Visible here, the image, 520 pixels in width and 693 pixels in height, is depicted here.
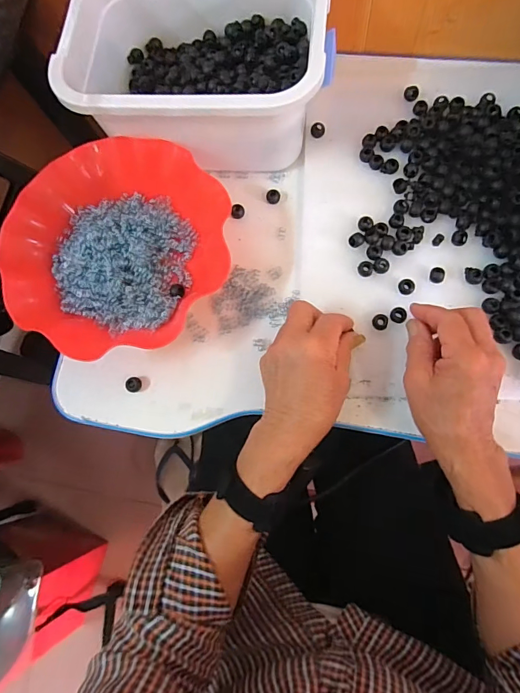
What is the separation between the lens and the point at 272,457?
12.89 inches

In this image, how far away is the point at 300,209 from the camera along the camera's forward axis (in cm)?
44.4

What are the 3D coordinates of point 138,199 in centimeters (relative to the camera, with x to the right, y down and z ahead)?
(-13.5, -16.3, 44.5)

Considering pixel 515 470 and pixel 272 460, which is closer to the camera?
pixel 272 460

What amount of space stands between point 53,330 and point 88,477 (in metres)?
0.805

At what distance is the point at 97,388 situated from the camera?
42.4 centimetres

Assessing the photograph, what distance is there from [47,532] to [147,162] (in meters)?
0.888

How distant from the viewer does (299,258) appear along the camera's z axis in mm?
431

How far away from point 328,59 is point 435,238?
203 millimetres

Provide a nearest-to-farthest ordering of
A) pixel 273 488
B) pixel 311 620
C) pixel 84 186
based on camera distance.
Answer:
pixel 273 488
pixel 311 620
pixel 84 186

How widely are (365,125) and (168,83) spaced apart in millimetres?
226

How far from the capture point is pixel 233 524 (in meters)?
0.327

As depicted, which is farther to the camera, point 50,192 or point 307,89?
point 50,192

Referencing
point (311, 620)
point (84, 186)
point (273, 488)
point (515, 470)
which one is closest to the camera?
point (273, 488)

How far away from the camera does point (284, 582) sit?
445 millimetres

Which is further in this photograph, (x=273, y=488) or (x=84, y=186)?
(x=84, y=186)

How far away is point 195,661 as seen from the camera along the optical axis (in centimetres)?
31.7

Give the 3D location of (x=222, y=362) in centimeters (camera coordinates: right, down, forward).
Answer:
(-3.9, 1.6, 42.0)

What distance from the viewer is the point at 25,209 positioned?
0.415 metres

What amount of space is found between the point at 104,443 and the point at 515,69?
1093 millimetres

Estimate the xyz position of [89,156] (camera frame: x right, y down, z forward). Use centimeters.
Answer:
(-17.8, -19.9, 42.2)

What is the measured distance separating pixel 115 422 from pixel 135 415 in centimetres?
2.3

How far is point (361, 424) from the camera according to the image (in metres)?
0.391
